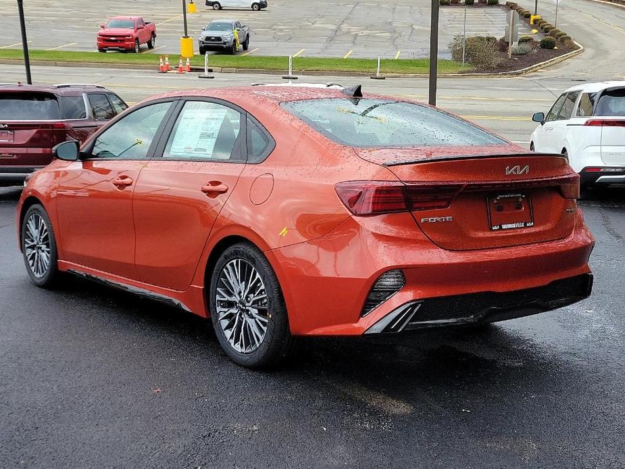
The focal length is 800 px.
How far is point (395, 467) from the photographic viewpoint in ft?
11.5

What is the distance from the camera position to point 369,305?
13.4 feet

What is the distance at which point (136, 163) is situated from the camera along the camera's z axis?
18.4ft

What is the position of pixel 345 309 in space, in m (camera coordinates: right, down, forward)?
(0.17, 0.38, 4.12)

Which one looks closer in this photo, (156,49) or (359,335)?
(359,335)

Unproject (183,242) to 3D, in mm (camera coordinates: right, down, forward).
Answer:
(-825, 54, 5125)

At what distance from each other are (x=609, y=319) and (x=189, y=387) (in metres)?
3.18

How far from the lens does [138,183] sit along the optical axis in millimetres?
5465

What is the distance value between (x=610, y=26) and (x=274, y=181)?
61927 millimetres

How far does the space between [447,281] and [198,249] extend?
166 centimetres

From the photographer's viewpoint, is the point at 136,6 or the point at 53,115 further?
the point at 136,6

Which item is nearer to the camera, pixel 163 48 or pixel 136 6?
pixel 163 48

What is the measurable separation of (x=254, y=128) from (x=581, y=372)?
244 cm

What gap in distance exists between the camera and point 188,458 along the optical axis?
3.62m

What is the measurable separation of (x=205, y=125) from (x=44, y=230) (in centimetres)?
224

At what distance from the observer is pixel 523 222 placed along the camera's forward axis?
14.5ft

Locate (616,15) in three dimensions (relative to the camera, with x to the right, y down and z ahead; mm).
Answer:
(26196, -18890, 69062)

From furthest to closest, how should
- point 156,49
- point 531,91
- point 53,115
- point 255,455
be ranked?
point 156,49, point 531,91, point 53,115, point 255,455

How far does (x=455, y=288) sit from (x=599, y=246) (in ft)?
16.5

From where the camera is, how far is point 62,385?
4.52 metres

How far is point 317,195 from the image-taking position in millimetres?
4281

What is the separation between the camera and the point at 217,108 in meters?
5.20

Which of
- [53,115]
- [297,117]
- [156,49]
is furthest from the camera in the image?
[156,49]
